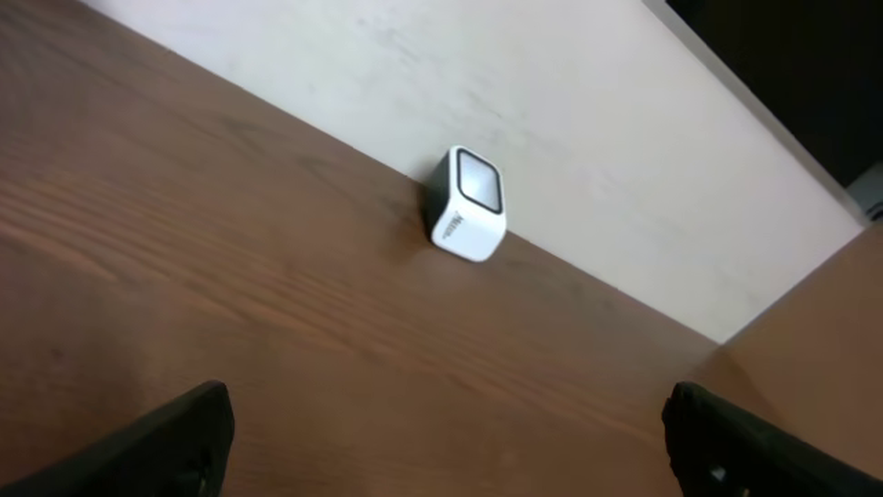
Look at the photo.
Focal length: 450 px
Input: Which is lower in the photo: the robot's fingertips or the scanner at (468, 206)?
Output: In the photo, the robot's fingertips appear lower than the scanner at (468, 206).
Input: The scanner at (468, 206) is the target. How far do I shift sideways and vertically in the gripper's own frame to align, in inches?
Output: Move 1.1 in to the right and 4.4 in down.
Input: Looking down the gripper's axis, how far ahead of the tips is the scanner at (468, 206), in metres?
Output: Roughly 0.417 m.
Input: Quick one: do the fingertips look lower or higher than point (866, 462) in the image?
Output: The fingertips are higher in the image.
